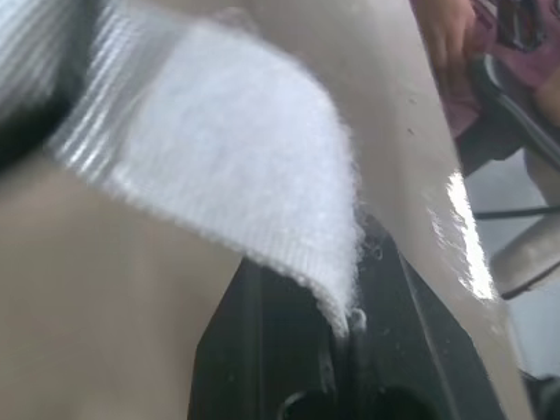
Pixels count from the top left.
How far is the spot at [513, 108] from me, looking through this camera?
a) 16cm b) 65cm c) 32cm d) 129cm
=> b
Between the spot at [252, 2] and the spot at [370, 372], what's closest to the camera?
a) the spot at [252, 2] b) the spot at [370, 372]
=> b
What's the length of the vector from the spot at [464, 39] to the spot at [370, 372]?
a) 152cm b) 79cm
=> b
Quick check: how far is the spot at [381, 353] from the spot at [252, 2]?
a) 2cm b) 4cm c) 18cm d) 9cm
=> c
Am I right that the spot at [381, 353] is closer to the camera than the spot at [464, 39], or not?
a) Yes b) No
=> a
